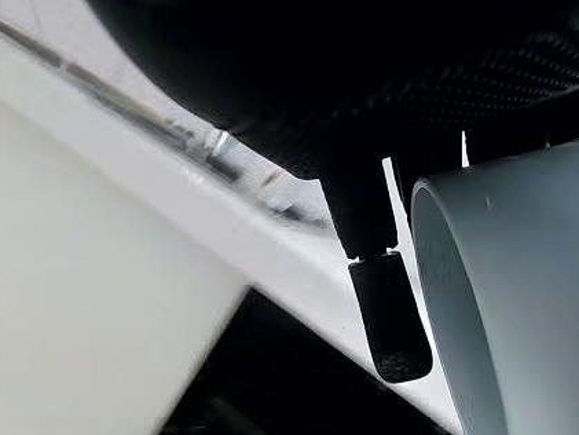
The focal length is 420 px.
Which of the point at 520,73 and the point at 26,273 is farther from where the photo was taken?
the point at 26,273

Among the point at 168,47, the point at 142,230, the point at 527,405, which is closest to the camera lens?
the point at 168,47

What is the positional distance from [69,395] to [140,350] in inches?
3.59

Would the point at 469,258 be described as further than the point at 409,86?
Yes

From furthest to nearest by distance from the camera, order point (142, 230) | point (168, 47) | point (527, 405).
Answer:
1. point (142, 230)
2. point (527, 405)
3. point (168, 47)

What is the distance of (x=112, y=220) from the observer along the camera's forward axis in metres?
0.377

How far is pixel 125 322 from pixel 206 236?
4.78 inches

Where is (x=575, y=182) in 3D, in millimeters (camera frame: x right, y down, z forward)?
(55, -7, 80)

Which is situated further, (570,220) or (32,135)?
(32,135)

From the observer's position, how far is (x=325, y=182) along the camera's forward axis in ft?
0.396

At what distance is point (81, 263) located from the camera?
1.280ft

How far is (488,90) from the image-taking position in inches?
2.55

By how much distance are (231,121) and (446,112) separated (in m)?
0.036

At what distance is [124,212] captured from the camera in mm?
373

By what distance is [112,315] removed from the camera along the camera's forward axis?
15.29 inches

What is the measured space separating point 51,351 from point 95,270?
95 mm

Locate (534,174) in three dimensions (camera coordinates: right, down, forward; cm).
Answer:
(5.0, -0.9, 8.5)

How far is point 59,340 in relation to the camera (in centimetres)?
39.9

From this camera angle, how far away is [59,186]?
0.383m

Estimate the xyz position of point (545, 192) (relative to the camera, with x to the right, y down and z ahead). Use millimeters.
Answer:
(50, -5, 82)

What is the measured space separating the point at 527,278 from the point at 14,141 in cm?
43.6

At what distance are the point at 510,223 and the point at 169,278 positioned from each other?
33.0 centimetres

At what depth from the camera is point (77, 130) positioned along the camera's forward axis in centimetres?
35.5
